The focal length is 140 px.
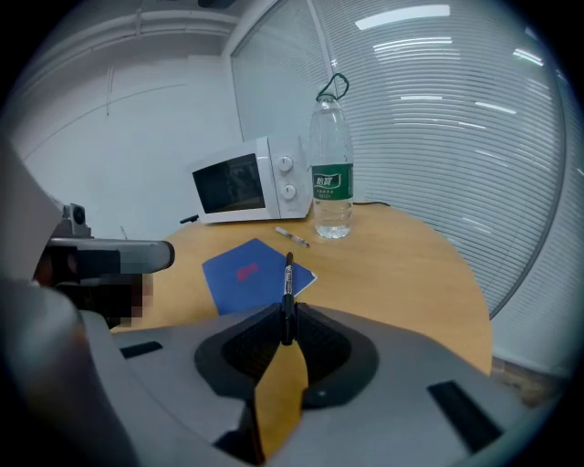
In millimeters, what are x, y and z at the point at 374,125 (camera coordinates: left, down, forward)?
(-380, -502, 471)

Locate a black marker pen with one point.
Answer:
(288,285)

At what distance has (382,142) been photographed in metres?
0.485

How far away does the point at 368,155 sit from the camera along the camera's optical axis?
559 millimetres

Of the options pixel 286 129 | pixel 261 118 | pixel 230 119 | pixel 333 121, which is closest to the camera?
pixel 333 121

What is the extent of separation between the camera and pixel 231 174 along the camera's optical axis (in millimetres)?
384

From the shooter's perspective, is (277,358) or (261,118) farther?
(261,118)

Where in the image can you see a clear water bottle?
(331, 170)

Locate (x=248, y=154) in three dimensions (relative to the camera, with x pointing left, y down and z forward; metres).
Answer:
(0.118, -0.225, 0.343)

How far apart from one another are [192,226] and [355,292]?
679 mm

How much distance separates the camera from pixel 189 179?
42.0 centimetres

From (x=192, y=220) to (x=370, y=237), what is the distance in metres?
1.487

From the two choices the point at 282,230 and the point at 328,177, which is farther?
the point at 282,230

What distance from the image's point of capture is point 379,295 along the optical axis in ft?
0.533

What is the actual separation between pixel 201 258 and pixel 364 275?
1.176 ft

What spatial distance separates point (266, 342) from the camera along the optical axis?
0.077m

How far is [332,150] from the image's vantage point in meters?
0.222

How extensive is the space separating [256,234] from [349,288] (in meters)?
0.279

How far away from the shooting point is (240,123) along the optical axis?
3.838 feet
